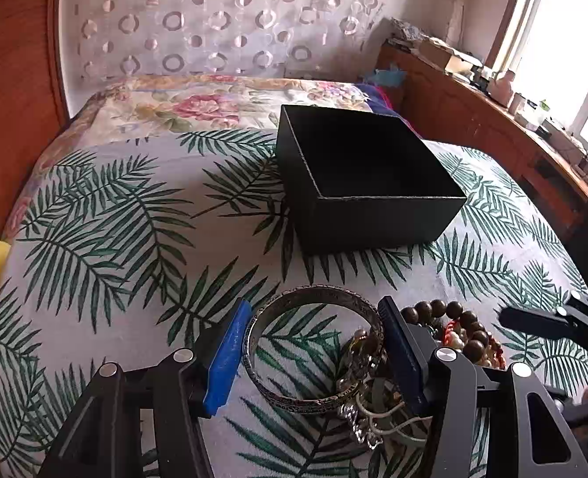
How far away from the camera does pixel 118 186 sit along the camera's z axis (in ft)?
0.691

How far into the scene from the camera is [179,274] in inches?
6.68

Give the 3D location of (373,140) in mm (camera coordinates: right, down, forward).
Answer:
(82, -102, 260)

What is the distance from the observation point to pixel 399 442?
0.383 feet

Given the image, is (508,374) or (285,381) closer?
(508,374)

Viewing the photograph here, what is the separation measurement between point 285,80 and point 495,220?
124.2cm

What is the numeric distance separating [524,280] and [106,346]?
14.69 inches

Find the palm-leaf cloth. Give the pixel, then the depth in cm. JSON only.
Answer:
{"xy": [95, 251], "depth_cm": 16.7}

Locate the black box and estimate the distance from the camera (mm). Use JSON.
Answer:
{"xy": [368, 181], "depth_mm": 260}

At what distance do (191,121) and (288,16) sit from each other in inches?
52.72

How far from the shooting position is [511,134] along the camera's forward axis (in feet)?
3.119

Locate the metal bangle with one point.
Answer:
(315, 317)

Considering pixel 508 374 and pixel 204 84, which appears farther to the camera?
pixel 204 84

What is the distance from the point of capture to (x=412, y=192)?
0.238 meters

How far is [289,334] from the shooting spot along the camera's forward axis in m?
0.156

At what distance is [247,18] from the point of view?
1.379 m

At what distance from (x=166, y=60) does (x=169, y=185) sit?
6.209ft

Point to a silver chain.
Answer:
(359, 414)

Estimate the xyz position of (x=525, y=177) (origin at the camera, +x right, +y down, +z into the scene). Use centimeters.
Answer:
(111.1, -29.9, 93.1)

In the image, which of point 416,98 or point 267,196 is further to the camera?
point 416,98

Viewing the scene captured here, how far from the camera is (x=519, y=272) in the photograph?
0.217 m
